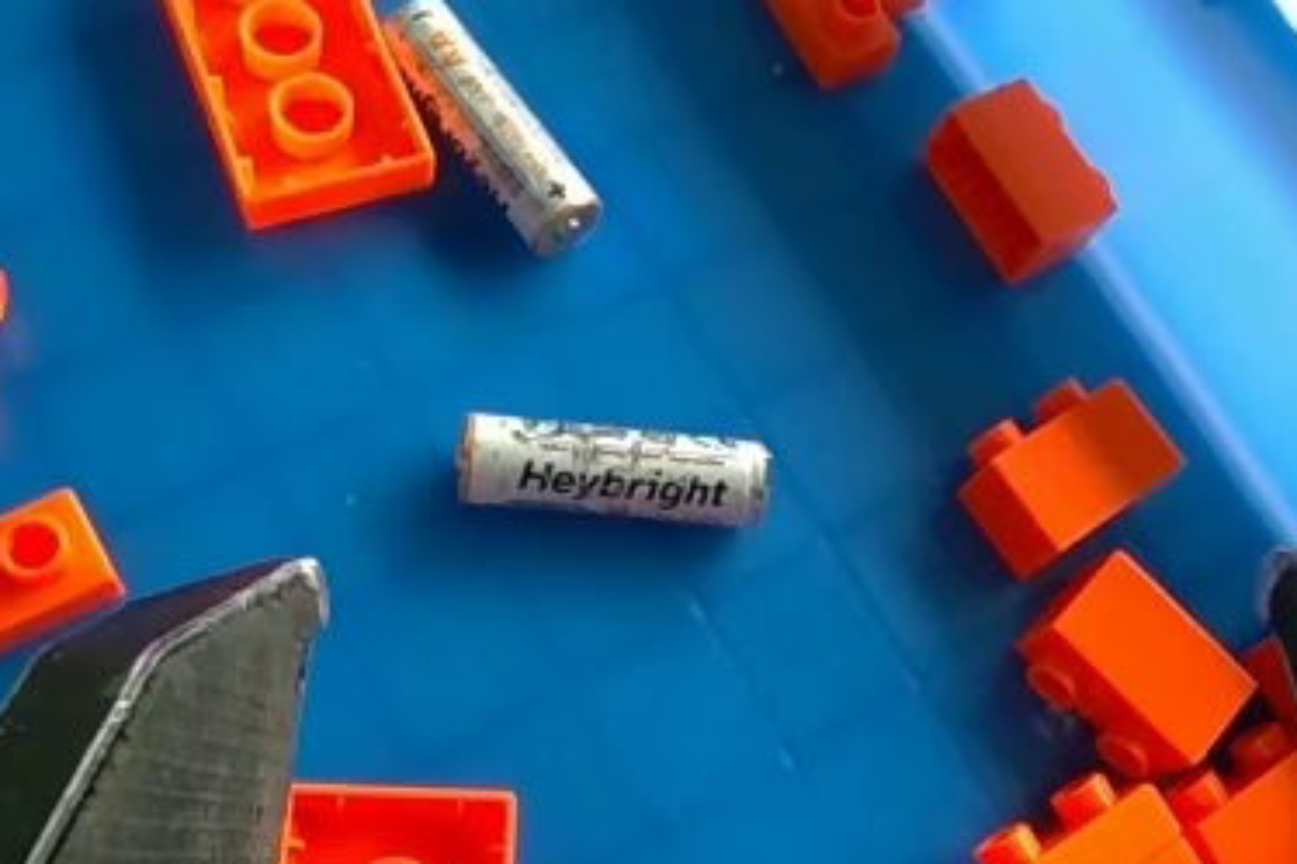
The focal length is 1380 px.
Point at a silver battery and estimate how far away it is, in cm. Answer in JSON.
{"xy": [542, 189], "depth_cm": 20.8}
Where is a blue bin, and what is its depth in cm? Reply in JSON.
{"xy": [764, 733], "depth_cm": 19.9}
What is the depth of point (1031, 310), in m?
0.24
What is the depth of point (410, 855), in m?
0.17
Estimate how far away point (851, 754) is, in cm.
20.1
